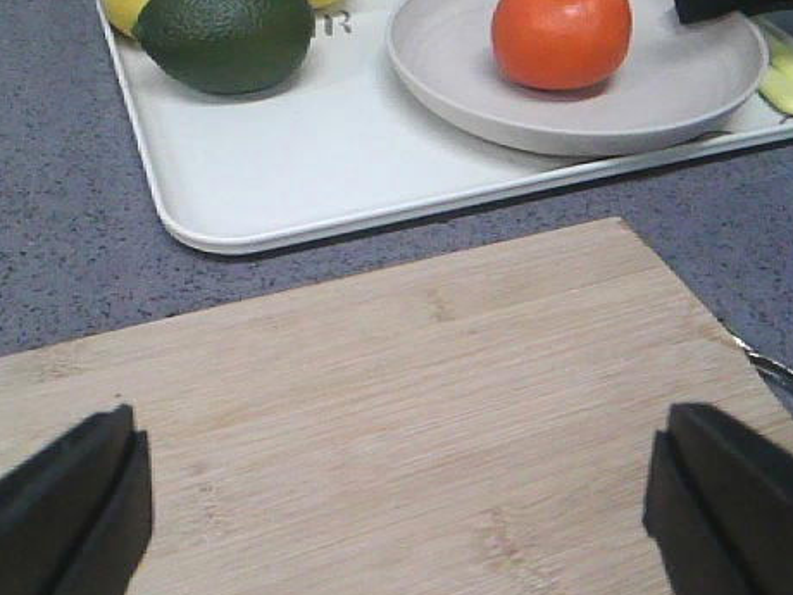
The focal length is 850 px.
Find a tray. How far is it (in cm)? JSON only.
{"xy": [337, 154], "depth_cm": 40.6}
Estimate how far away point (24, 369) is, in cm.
28.1
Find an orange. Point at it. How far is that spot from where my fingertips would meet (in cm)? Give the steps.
Where the fingertips would meet: at (398, 508), depth ≈ 11.6 cm
Orange: at (562, 21), depth ≈ 41.5 cm
Ahead = object depth - fingertip depth = 41.5 - 11.6 = 29.9 cm
Right of the fingertips ≈ 7.9 cm
Down from the fingertips ≈ -15.2 cm
Straight-line distance = √(ahead² + right² + down²) = √(29.9² + 7.9² + (-15.2)²) = 34.5 cm
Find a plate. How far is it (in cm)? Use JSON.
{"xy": [685, 78], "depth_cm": 47.8}
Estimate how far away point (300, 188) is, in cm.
38.3
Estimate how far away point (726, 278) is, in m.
0.360
